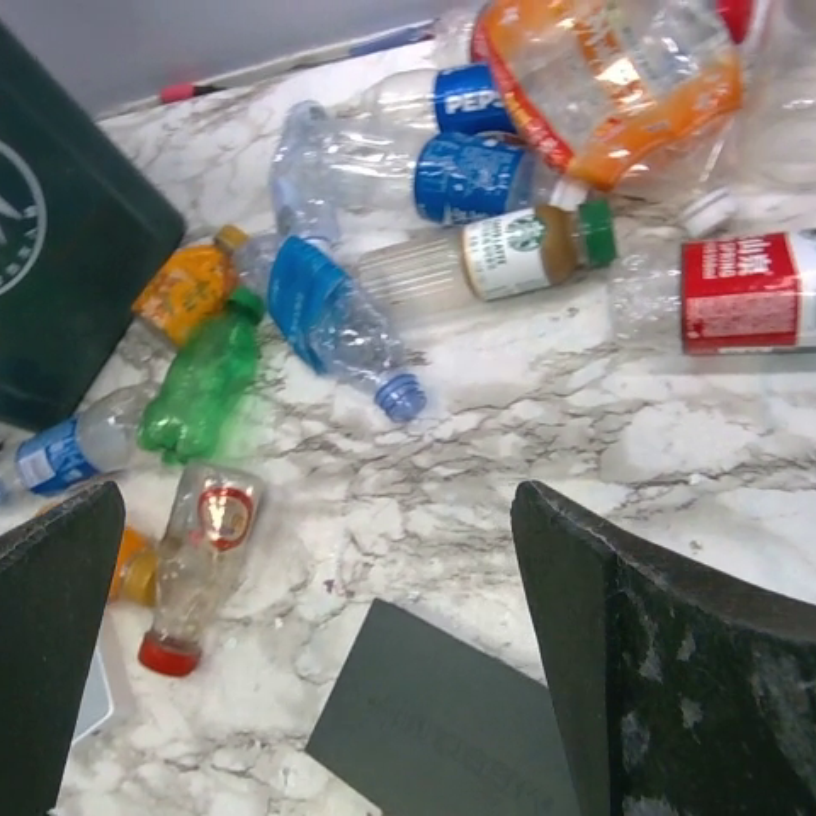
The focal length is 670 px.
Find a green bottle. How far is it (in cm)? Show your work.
Position in the image: (208, 378)
Opposite edges: (165, 459), (253, 294)
Size in the image = sqrt((253 - 165)**2 + (459 - 294)**2) = 187 px
Physical size ~ 15.5 cm
Depth = focal length * physical size / size in the image = 670 * 15.5 / 187 = 55.5 cm
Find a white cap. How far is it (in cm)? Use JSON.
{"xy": [718, 204], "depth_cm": 39.3}
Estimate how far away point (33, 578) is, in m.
0.108
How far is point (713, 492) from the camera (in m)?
0.362
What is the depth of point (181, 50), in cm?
74.5
